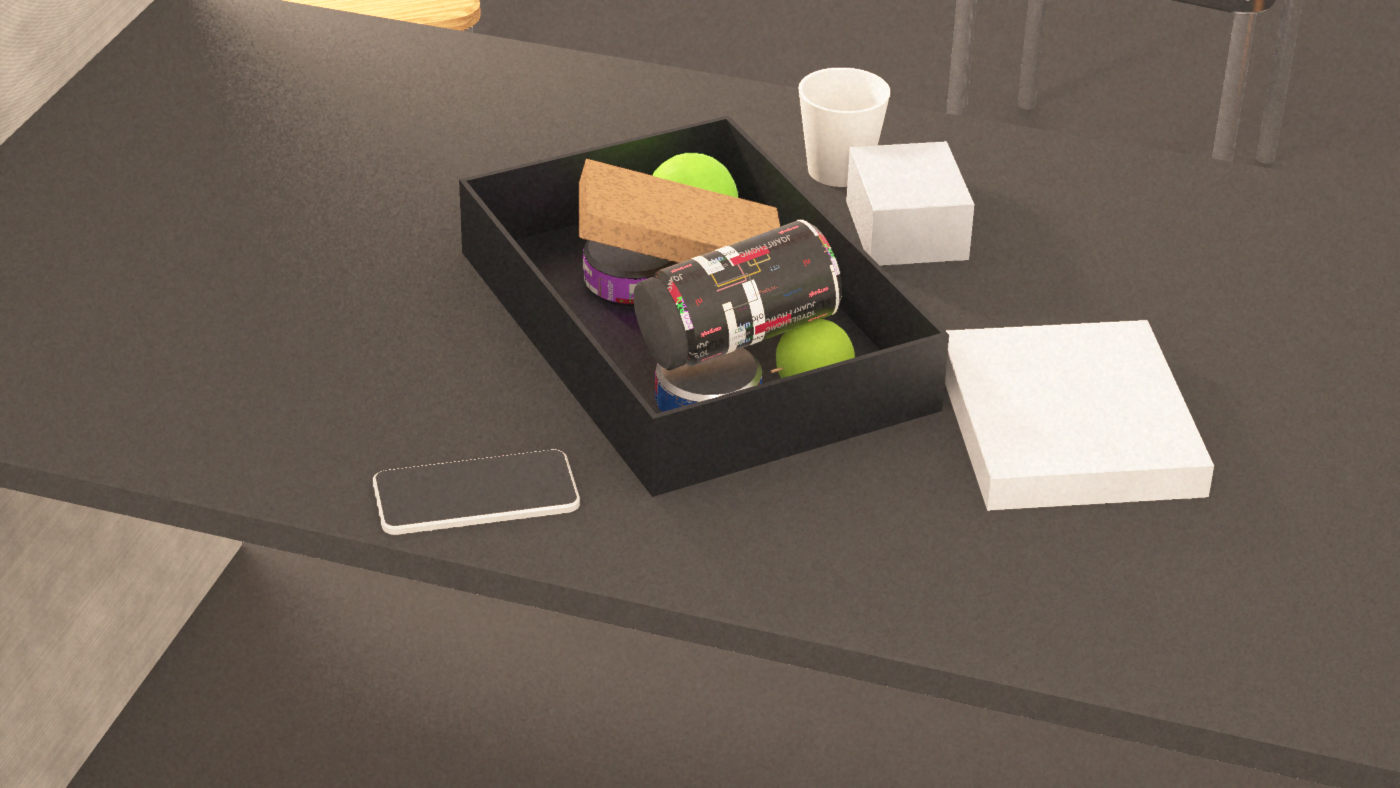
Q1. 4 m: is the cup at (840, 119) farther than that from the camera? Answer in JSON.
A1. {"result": false}

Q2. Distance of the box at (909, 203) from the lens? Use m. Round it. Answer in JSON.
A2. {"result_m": 2.2}

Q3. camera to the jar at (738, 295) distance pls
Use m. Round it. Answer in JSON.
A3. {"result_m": 2.0}

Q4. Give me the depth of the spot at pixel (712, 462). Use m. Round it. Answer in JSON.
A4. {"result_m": 2.0}

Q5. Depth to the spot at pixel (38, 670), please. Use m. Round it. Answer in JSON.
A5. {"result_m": 2.6}

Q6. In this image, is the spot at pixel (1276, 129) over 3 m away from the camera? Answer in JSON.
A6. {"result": true}

